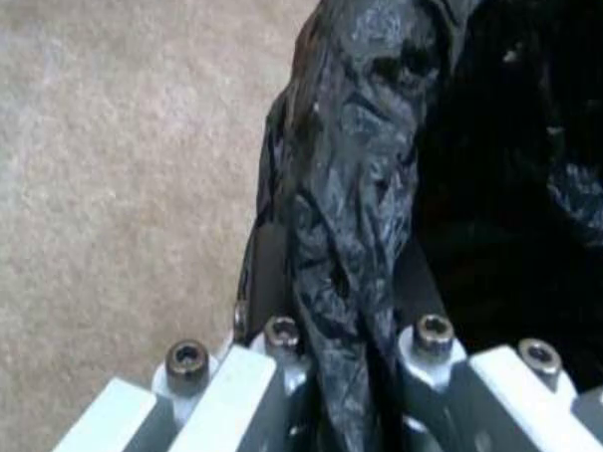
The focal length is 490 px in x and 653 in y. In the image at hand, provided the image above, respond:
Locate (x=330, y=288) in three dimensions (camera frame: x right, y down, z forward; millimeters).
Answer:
(6, 9, 100)

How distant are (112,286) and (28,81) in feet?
0.737

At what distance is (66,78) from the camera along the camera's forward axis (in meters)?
0.574

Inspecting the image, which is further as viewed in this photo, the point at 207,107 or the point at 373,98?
the point at 207,107

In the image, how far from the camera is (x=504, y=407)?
0.076 meters

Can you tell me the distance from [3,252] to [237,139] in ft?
1.059

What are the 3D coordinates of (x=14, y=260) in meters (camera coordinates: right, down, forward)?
(-0.261, 0.023, 0.433)

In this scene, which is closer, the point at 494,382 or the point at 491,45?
the point at 494,382

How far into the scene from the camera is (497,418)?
0.077 meters

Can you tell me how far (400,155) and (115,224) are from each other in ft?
1.476

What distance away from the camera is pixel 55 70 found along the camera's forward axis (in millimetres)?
572

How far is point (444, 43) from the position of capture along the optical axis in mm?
128

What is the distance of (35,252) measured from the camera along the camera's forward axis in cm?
44.6

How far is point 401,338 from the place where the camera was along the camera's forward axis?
0.099 metres

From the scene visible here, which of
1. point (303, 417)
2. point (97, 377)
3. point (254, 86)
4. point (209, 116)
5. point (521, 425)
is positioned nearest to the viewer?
point (521, 425)

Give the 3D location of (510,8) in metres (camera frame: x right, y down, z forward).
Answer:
(0.069, -0.054, 0.162)

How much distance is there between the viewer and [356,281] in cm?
9.9

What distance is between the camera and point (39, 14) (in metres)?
0.606

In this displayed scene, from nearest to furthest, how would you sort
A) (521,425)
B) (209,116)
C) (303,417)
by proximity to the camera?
(521,425) → (303,417) → (209,116)

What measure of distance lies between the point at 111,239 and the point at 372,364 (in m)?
0.450

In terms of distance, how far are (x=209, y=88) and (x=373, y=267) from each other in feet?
2.101

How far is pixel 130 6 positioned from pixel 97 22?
69 mm

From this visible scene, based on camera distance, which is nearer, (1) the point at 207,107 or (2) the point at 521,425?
(2) the point at 521,425
